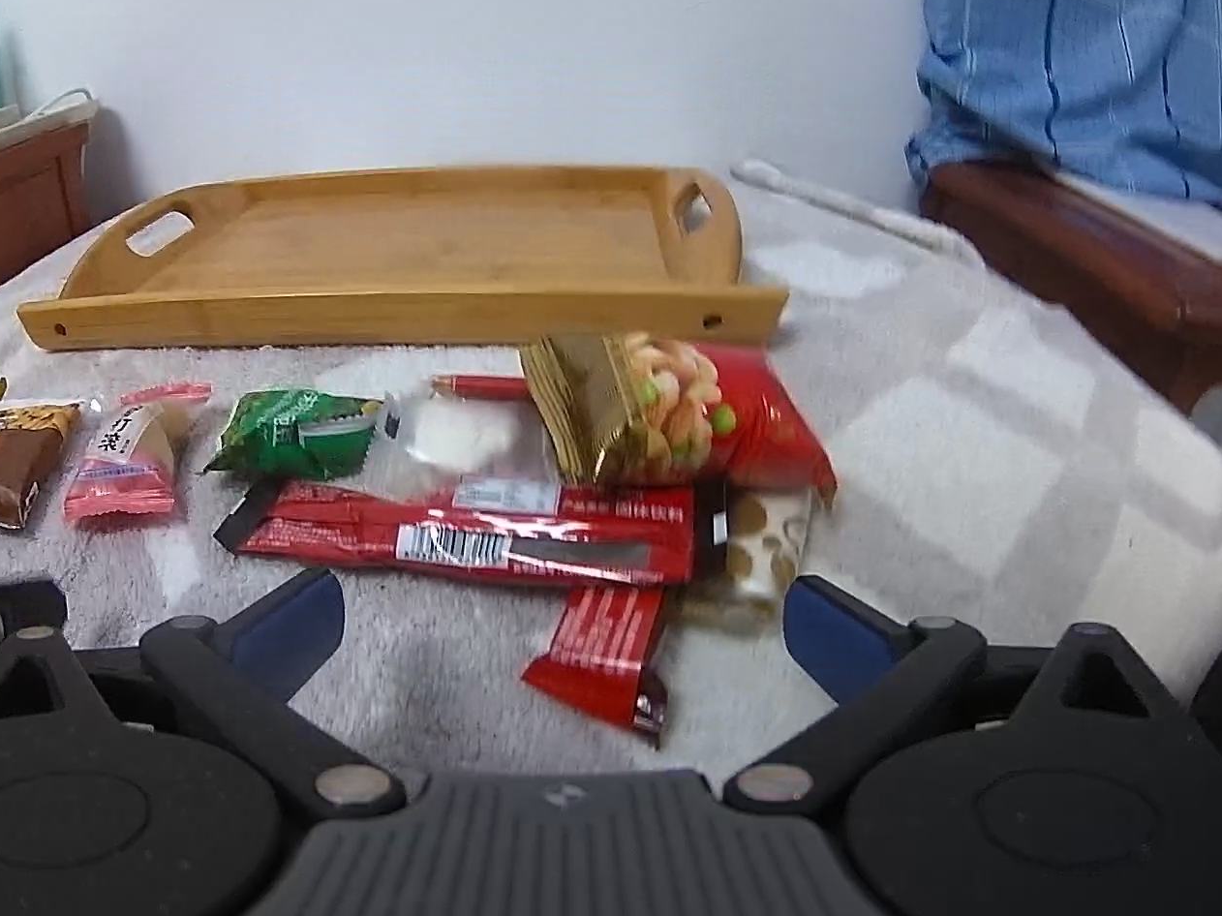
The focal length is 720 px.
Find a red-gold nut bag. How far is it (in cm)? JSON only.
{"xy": [636, 409], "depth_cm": 18.8}
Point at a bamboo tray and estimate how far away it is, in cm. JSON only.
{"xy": [470, 256], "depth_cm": 38.0}
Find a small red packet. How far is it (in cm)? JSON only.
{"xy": [594, 666], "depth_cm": 16.5}
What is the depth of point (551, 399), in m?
0.210
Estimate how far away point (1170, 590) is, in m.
0.182
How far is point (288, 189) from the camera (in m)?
0.513
